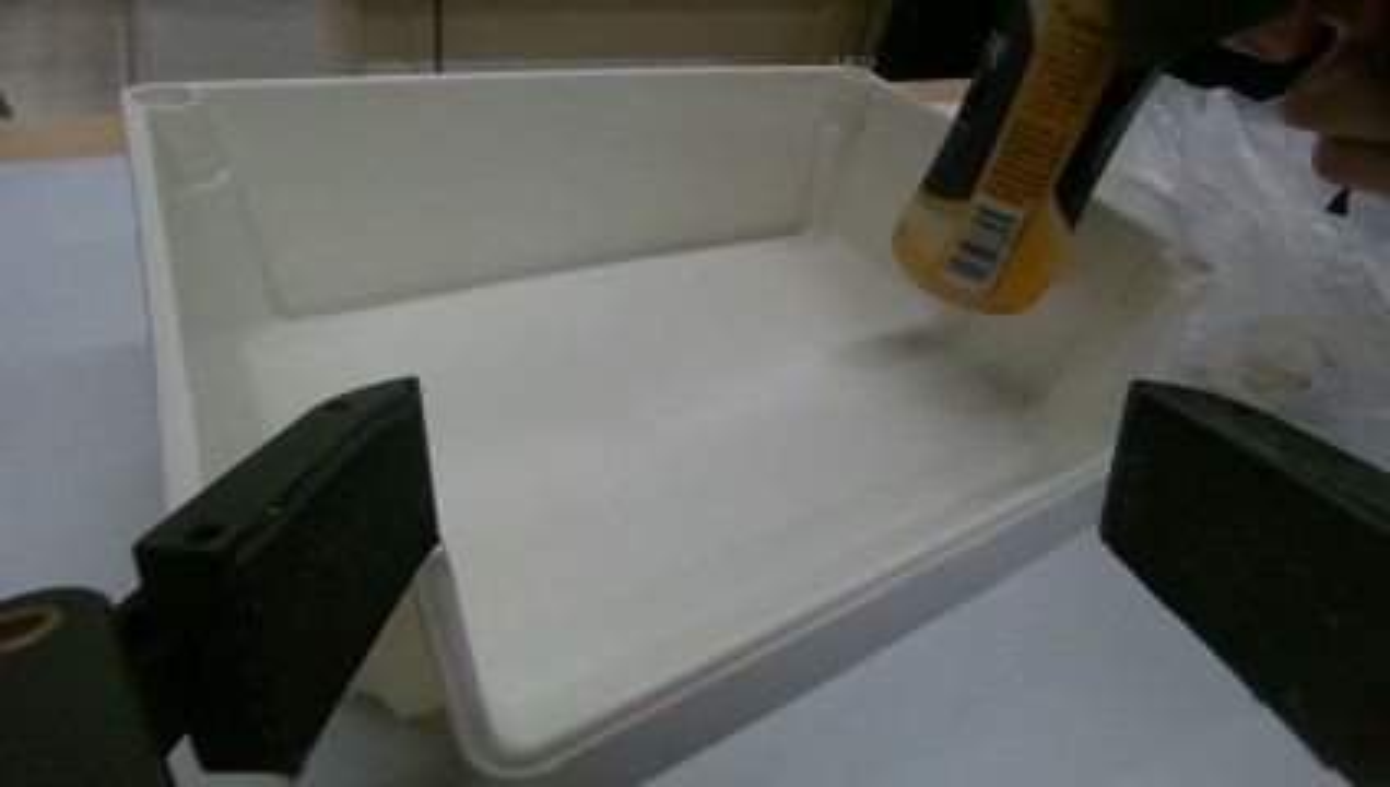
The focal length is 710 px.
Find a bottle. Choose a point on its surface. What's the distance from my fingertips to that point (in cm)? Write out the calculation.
Where the fingertips would meet: at (758, 406), depth: about 11.2 cm
Bottle: at (991, 214), depth: about 23.6 cm
Ahead = object depth - fingertip depth = 23.6 - 11.2 = 12.4 cm
Right of the fingertips: about 8.9 cm
Down from the fingertips: about -6.2 cm
Total distance = sqrt(ahead^2 + right^2 + down^2) = sqrt(12.4^2 + 8.9^2 + (-6.2)^2) = 16.5 cm
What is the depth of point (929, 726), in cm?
18.8
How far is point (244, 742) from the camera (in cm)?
6.3
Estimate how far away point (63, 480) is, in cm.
21.0
